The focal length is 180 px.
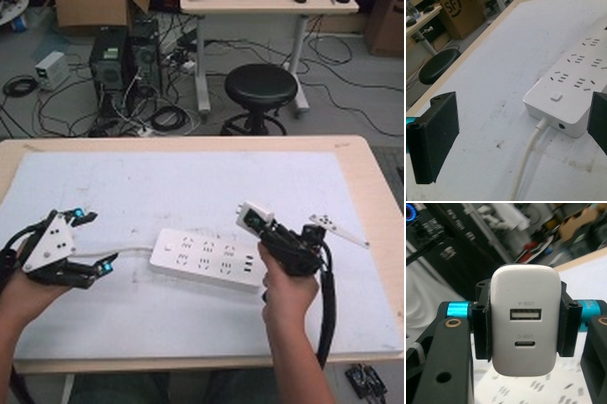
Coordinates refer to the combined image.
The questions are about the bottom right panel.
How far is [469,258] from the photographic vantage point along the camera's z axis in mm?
1993

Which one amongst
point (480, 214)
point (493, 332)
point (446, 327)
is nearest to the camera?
point (446, 327)

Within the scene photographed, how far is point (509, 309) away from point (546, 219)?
3.029m

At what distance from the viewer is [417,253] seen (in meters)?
1.722

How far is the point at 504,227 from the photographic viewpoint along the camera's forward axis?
246.6 centimetres

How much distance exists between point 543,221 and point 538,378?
2937 mm

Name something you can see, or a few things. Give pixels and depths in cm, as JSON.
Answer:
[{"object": "white USB charger", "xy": [526, 318], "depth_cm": 9.2}]

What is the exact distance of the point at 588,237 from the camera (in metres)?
1.451

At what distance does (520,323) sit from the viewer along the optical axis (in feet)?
0.299

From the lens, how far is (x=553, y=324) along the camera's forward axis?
9.2 centimetres

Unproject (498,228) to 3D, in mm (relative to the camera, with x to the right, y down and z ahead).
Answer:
(-107, -1006, 2436)

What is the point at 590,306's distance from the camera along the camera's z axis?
88mm

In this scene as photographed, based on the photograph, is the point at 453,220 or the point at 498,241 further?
the point at 498,241

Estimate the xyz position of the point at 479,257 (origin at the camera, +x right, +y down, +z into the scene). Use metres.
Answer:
(-0.307, -0.514, 2.046)

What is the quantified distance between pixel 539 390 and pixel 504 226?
253.8 centimetres

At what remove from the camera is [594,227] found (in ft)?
4.931

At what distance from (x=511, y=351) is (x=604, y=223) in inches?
65.89

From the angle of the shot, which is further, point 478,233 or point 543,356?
point 478,233
